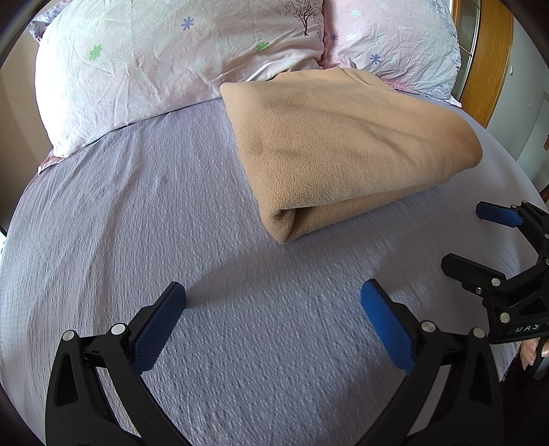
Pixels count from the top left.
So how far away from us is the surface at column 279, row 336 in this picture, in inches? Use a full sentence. From where the picture was taken, the surface at column 279, row 336 is about 4.1 in away.
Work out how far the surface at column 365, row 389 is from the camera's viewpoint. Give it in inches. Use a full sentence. Looking through the camera, the surface at column 365, row 389 is about 3.2 in away.
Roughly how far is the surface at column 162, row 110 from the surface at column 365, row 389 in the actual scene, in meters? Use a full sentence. The estimated distance from the surface at column 365, row 389 to the surface at column 162, row 110 is 0.370 m.
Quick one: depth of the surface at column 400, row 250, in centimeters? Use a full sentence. Along the camera's viewing axis, the surface at column 400, row 250 is 13.2 cm out.
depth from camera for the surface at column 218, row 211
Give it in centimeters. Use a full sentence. The surface at column 218, row 211 sits 15.2 cm from the camera.
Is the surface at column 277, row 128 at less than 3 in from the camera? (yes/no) no
